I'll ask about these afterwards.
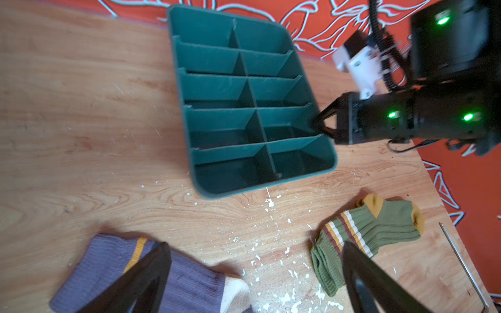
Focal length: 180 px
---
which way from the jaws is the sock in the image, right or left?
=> right
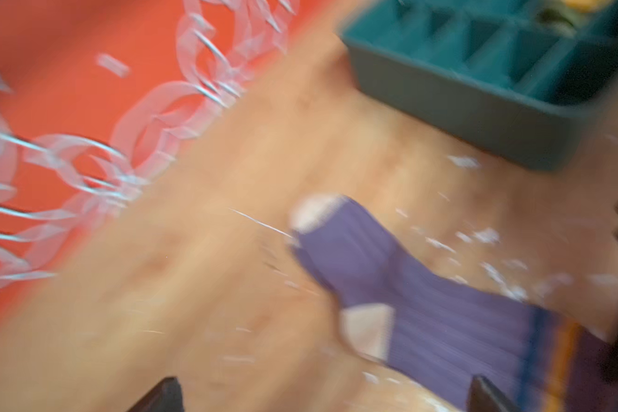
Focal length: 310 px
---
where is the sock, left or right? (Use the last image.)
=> right
